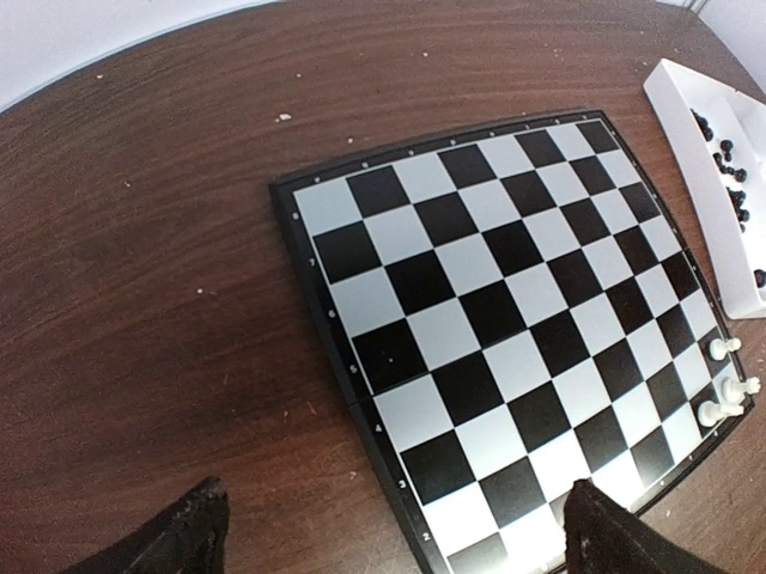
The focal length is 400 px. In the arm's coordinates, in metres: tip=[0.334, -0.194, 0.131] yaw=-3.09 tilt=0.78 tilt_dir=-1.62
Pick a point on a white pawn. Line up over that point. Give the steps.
White pawn: at (719, 347)
Going straight down, the gripper lands at: (376, 472)
Offset right in the picture ≈ 0.247 m
Offset up in the picture ≈ 0.062 m
Picture right, in the arm's axes = (cos(yaw), sin(yaw)) = (cos(-3.09), sin(-3.09)) = (-0.999, -0.052)
Picture up, in the arm's axes = (-sin(yaw), cos(yaw)) = (0.052, -0.999)
Move = offset right · picture right + offset up · picture up = 0.247 · (-0.999, -0.052) + 0.062 · (0.052, -0.999) = (-0.244, -0.075) m
Target = tip + move = (0.334, -0.194) + (-0.244, -0.075) = (0.090, -0.269) m
Distance to move = √((-0.244)² + (-0.075)²) = 0.255 m
Lined up already (within 0.02 m)? 0.255 ≥ 0.02, so no
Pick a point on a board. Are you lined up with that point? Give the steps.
Board: at (517, 317)
Going straight down, the gripper lands at: (376, 472)
Offset right in the picture ≈ 0.079 m
Offset up in the picture ≈ 0.084 m
Picture right, in the arm's axes = (cos(yaw), sin(yaw)) = (cos(-3.09), sin(-3.09)) = (-0.999, -0.052)
Picture up, in the arm's axes = (-sin(yaw), cos(yaw)) = (0.052, -0.999)
Move = offset right · picture right + offset up · picture up = 0.079 · (-0.999, -0.052) + 0.084 · (0.052, -0.999) = (-0.075, -0.088) m
Target = tip + move = (0.334, -0.194) + (-0.075, -0.088) = (0.259, -0.282) m
Distance to move = √((-0.075)² + (-0.088)²) = 0.116 m
Lined up (within 0.02 m)? 0.116 ≥ 0.02, so no
